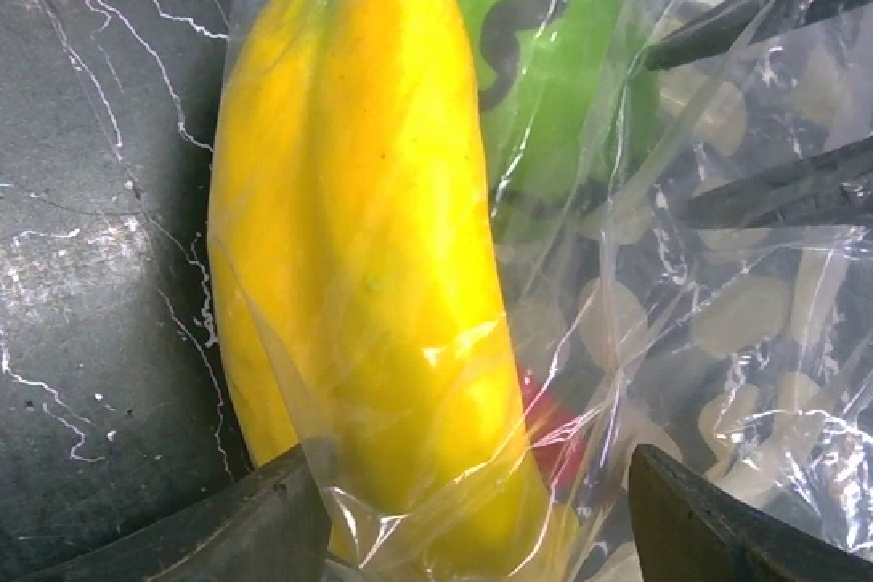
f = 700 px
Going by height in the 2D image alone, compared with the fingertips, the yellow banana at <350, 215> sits higher.
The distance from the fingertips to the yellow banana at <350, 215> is 5.6 centimeters.
